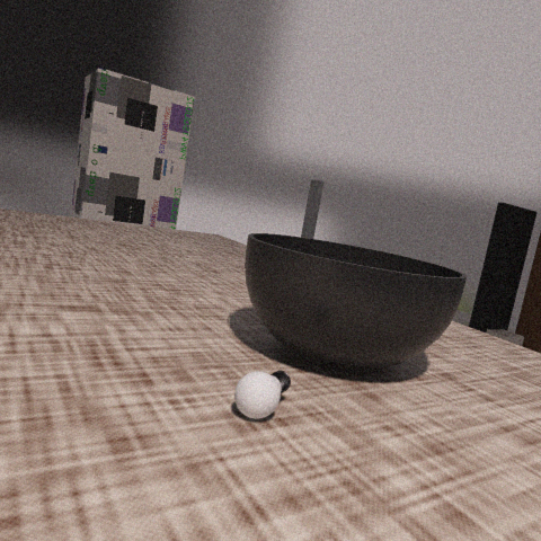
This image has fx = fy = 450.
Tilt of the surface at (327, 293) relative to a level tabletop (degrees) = 85°
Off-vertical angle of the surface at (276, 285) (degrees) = 10°
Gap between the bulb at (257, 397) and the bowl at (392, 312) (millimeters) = 37 mm
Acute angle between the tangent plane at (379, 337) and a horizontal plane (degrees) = 66°
